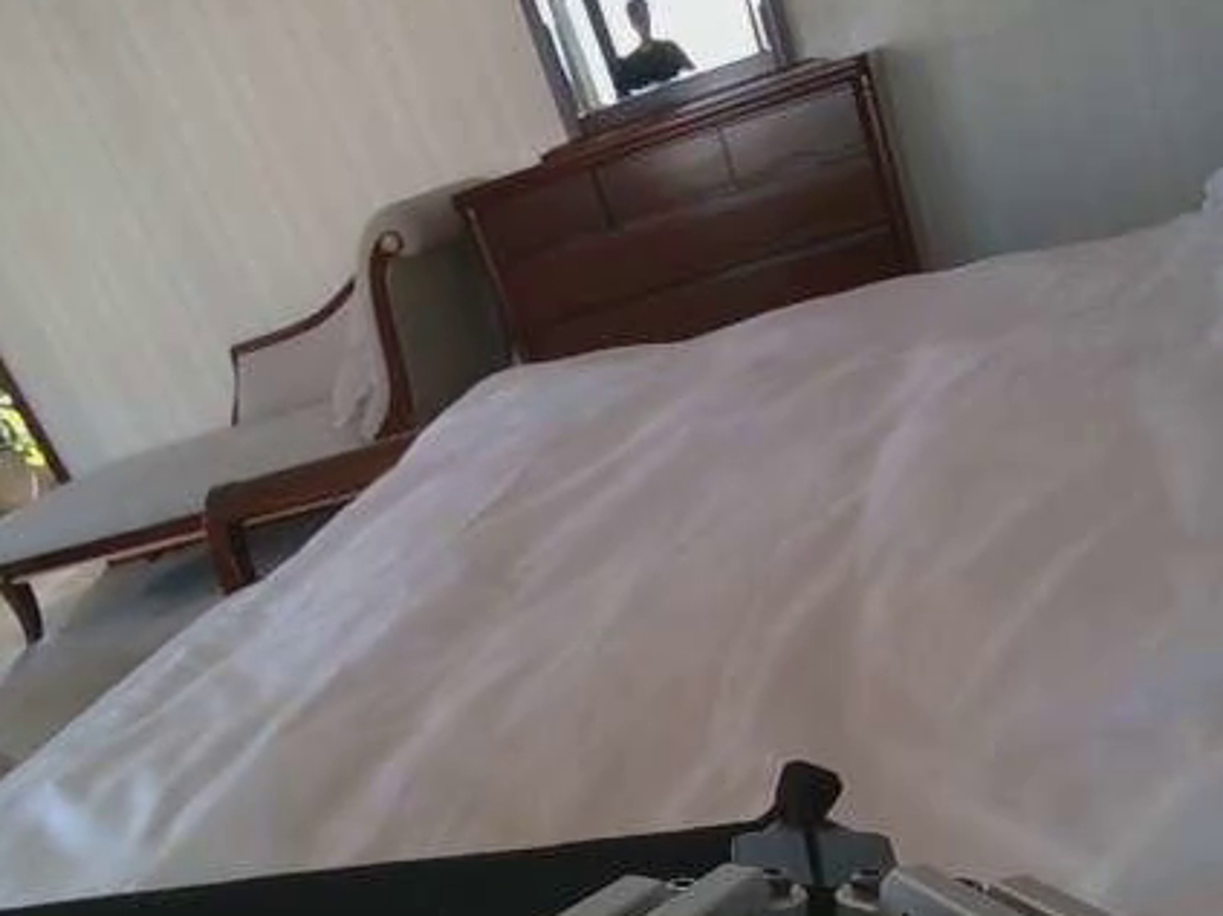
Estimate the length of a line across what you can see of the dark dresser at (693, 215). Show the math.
Real span ≈ 110.7 cm
Edge pixels: (492, 275), (891, 158)
Span in the image = √((891 - 492)² + (275 - 158)²) = 416 px
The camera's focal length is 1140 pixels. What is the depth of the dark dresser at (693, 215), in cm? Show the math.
Distance = focal length · real span / span in the image = 1140 · 110.7 / 416 = 303.4 cm
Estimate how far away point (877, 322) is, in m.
1.294
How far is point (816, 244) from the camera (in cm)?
290.9
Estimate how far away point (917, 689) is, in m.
0.571
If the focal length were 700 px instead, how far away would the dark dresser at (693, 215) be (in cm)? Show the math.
Distance = focal length · real span / span in the image = 700 · 110.7 / 416 = 186.3 cm
